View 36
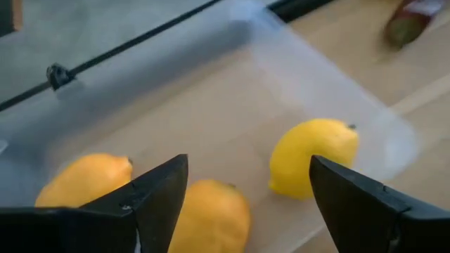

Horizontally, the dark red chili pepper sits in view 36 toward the right.
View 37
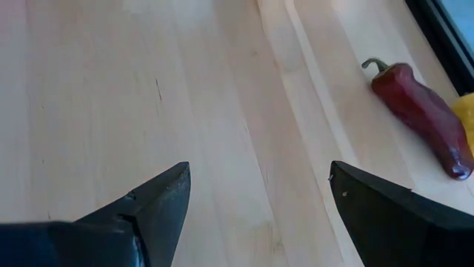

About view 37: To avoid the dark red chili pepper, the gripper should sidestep left.
